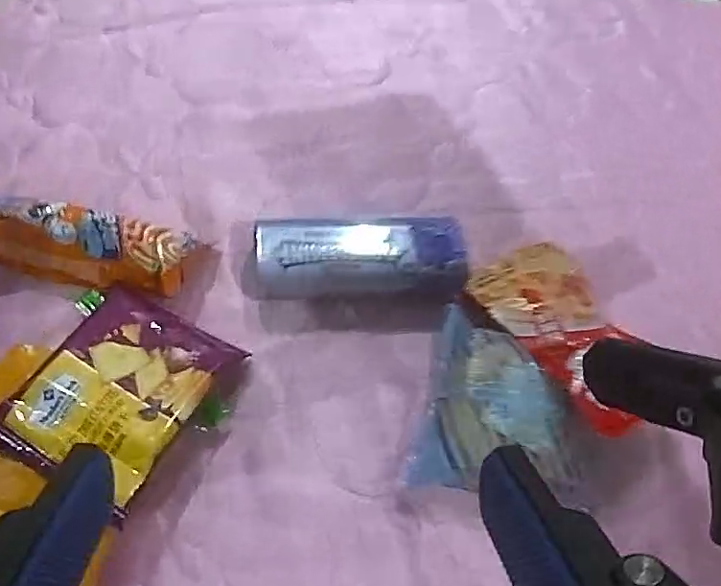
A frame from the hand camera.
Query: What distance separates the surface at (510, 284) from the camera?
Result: In this image, the depth of the surface at (510, 284) is roughly 22.6cm.
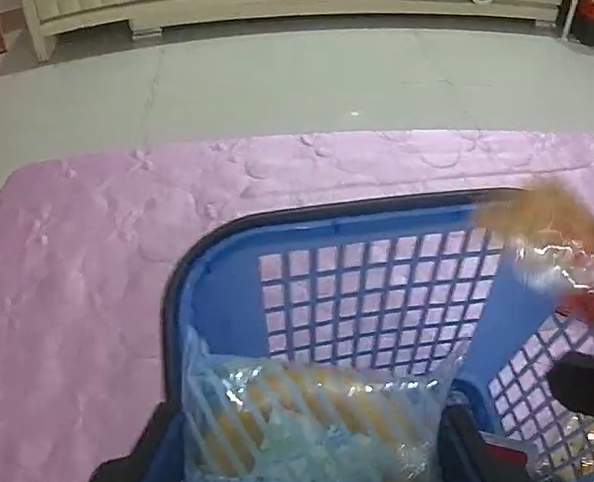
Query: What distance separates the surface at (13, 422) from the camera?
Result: In this image, the depth of the surface at (13, 422) is roughly 27.0cm.
